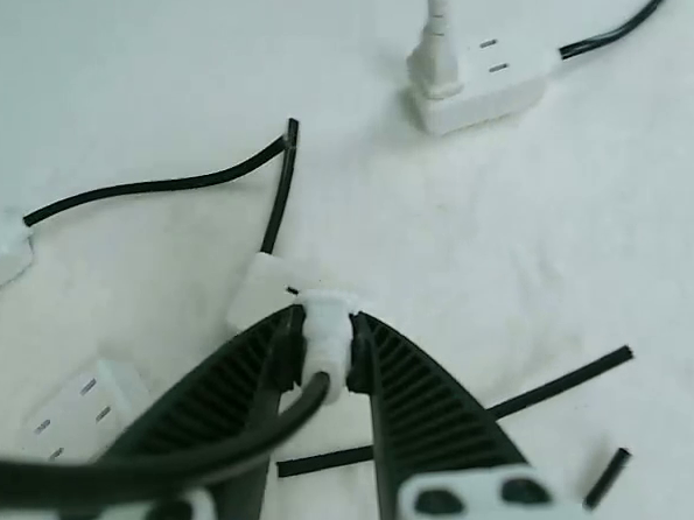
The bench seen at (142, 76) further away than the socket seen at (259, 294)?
yes

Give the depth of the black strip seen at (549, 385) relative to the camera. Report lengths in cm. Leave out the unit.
16.8

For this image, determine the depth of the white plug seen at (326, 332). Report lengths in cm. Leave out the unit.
12.7

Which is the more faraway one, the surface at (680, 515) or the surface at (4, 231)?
surface at (4, 231)

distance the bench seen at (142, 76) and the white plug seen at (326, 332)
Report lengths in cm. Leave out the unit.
18.8

